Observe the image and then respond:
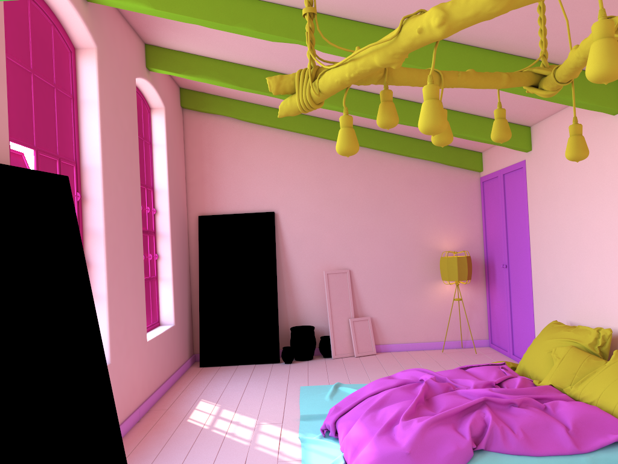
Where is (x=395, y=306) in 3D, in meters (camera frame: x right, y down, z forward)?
(1.31, 1.04, 8.13)

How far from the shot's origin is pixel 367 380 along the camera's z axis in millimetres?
6488

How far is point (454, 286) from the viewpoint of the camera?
26.7 ft

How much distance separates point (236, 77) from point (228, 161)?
2.02m

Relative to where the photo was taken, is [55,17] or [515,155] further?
[515,155]

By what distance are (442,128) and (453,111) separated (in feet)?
15.6

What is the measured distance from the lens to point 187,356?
768 centimetres

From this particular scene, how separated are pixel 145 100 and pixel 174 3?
2.62 meters

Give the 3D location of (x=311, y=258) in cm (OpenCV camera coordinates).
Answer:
(3, 31, 814)

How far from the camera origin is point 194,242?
8.13 meters

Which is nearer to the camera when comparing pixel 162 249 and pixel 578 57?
pixel 578 57

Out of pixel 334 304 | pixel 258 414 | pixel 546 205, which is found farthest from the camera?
pixel 334 304

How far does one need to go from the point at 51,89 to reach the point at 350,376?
4.60 meters

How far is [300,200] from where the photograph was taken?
8143 mm

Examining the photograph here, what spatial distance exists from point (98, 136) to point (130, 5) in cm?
115

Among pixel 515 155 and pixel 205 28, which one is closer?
pixel 205 28

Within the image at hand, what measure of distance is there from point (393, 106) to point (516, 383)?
3.21 meters

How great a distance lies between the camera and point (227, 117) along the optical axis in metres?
8.16

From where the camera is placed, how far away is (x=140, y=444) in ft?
15.4

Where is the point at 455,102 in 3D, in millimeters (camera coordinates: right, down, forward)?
(1642, -1522, 6006)

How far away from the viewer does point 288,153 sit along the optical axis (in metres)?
8.16

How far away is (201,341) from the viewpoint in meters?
7.72

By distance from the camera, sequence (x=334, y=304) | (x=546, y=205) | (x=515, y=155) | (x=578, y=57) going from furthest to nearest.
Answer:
(x=334, y=304) > (x=515, y=155) > (x=546, y=205) > (x=578, y=57)
